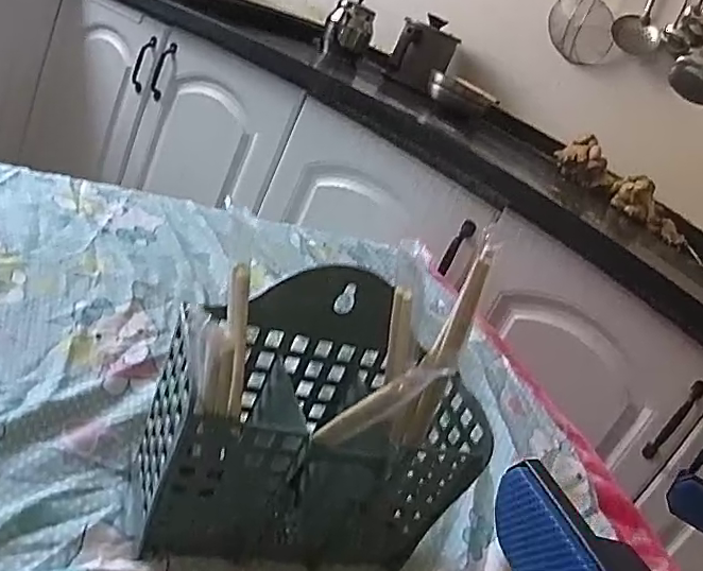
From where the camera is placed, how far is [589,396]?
85.7 cm

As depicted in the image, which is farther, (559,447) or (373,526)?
(559,447)

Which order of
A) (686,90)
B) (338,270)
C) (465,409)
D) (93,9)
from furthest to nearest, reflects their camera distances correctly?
(93,9) > (686,90) > (465,409) > (338,270)

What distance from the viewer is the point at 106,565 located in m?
0.300

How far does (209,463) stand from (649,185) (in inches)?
43.06

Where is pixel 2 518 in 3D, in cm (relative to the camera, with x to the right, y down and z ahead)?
(-17.7, 12.3, 29.1)

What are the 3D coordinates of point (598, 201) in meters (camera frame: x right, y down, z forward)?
(0.446, -0.149, 1.109)

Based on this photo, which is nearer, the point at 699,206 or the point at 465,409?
the point at 465,409

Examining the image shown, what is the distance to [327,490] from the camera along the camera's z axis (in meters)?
0.336

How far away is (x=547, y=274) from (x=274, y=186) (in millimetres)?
505

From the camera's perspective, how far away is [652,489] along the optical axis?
81.1 centimetres

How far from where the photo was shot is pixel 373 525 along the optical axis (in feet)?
1.206

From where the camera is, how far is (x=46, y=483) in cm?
32.9

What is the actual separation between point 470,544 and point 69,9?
5.011 ft

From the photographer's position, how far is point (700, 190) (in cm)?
122.7

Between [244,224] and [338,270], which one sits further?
[244,224]

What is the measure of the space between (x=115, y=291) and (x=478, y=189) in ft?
1.856

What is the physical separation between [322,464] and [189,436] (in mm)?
72

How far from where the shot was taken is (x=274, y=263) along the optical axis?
70.5 cm

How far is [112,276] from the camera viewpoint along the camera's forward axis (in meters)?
0.541

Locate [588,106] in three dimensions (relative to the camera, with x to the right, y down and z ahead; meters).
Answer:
(0.533, -0.385, 1.339)

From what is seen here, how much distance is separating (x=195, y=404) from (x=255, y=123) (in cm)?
93.3

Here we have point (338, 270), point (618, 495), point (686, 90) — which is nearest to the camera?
point (338, 270)
